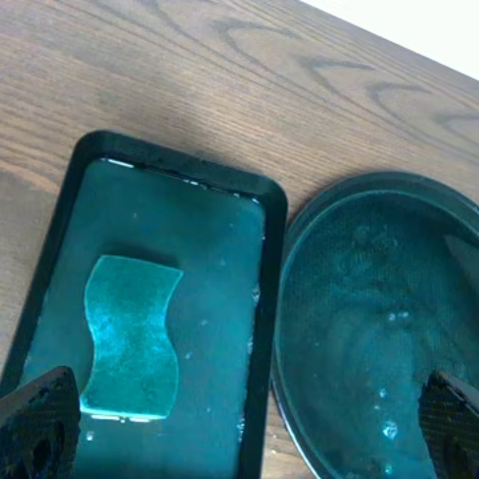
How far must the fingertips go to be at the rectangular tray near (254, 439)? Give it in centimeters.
27.3
